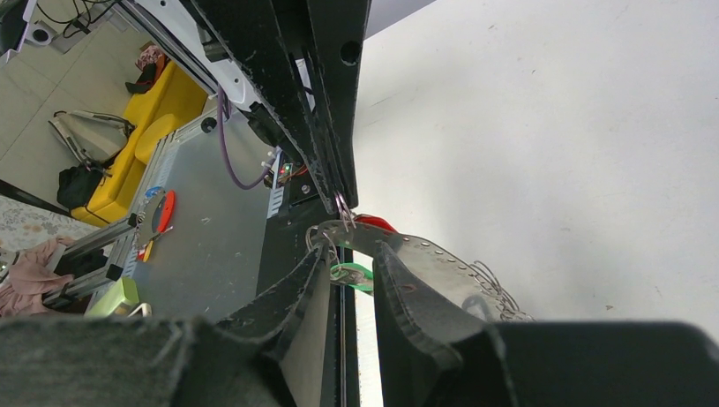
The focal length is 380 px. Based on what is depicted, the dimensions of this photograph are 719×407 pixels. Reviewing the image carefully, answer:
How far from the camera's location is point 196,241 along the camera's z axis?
0.667 metres

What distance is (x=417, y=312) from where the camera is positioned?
80 mm

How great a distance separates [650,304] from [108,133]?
2.956 metres

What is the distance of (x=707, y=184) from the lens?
1.044 ft

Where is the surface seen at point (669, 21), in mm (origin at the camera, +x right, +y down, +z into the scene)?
(340, -200, 420)

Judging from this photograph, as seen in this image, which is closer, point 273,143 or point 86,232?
point 273,143

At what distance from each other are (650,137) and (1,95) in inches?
119.76

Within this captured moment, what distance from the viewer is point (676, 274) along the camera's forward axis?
0.296 meters

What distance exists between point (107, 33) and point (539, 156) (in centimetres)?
364.0

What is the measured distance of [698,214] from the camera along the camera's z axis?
0.310 metres

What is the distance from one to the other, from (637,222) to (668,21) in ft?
0.837

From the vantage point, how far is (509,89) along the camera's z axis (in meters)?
0.486

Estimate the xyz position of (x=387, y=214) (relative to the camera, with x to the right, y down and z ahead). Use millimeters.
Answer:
(35, 13, 478)

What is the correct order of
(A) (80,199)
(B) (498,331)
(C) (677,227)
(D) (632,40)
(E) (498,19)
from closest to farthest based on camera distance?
(B) (498,331)
(C) (677,227)
(D) (632,40)
(E) (498,19)
(A) (80,199)

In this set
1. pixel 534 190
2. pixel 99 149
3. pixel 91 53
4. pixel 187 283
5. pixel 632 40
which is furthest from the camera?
pixel 91 53

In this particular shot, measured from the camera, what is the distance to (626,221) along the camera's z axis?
33.4 centimetres

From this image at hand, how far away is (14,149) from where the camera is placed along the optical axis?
85.32 inches

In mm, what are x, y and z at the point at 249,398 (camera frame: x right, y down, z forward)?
(-14, 25, 48)

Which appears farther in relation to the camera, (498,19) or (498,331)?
(498,19)

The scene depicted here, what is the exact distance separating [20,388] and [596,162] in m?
0.437

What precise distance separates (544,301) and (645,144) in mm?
181

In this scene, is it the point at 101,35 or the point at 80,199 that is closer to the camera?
the point at 80,199

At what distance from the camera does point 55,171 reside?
91.21 inches
